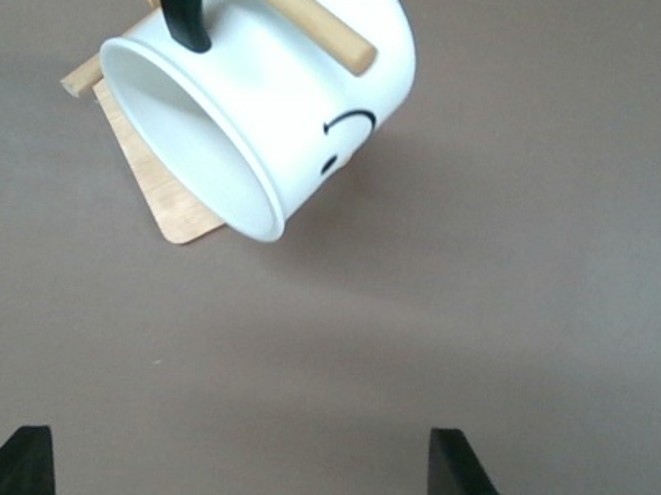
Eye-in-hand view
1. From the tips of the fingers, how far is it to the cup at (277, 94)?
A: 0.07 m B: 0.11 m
B
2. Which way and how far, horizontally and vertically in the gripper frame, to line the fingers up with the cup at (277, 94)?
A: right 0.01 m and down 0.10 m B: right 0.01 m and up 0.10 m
B
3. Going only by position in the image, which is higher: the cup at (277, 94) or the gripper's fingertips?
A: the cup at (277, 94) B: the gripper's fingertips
A
